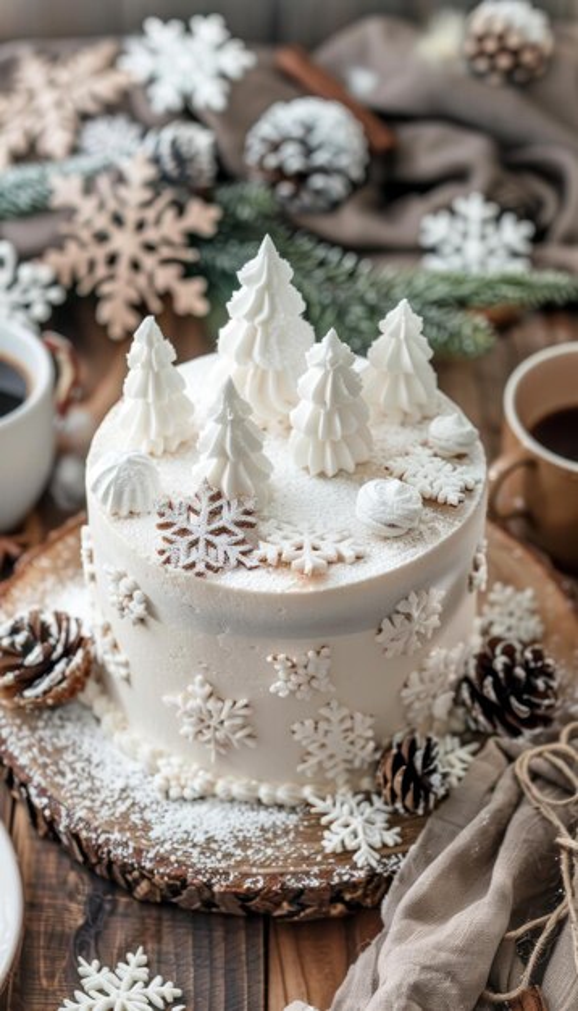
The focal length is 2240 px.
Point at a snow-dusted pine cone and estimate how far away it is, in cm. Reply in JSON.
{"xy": [309, 152], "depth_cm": 114.2}
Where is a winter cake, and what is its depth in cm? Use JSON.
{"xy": [278, 548], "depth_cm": 86.8}
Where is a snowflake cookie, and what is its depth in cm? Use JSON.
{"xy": [129, 244], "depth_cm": 110.5}
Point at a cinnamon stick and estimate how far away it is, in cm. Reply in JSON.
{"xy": [333, 92], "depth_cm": 118.5}
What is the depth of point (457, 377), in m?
1.133
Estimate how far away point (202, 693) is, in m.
0.890
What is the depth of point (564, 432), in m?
1.035
